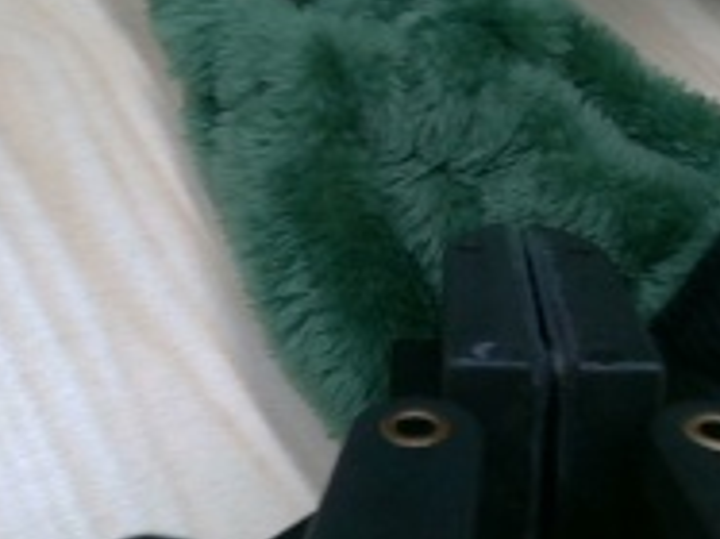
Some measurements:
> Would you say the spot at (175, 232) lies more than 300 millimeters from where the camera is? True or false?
false
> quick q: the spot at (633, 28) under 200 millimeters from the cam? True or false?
true
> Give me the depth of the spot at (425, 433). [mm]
69 millimeters
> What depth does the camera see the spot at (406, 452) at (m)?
0.066 meters
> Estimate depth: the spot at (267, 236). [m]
0.097 meters
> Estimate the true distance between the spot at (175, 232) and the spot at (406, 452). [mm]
73 millimeters
